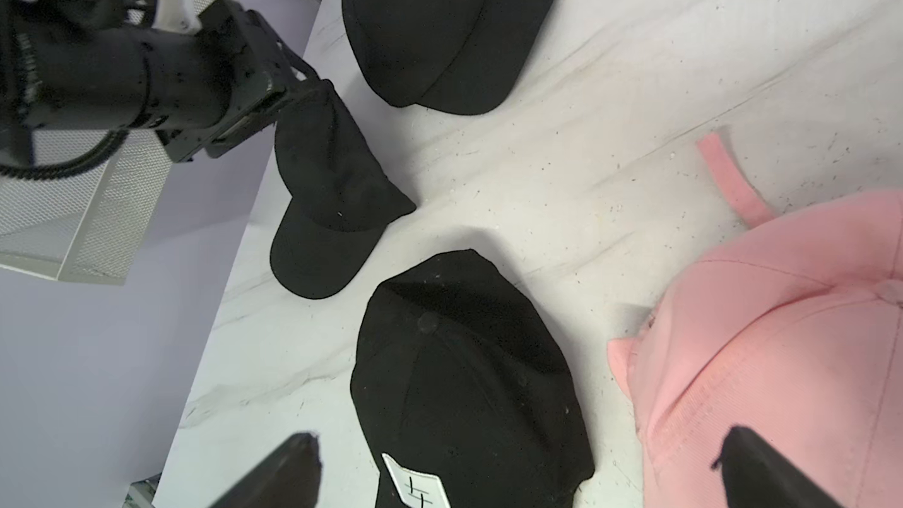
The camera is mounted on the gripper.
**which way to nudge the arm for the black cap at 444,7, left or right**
left

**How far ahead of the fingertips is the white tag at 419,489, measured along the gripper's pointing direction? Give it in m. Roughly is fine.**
0.12 m

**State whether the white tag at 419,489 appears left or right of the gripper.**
left

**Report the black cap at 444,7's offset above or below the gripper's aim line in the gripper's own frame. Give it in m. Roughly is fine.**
0.07 m up

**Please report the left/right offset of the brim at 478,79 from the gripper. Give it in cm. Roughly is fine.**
4 cm left

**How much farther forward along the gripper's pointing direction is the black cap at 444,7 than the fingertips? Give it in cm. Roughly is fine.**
40 cm

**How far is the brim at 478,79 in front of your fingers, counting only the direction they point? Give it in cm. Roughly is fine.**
38 cm

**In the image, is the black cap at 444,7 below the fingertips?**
no

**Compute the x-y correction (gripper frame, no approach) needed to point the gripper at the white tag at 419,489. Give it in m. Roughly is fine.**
0.07 m left / 0.20 m down

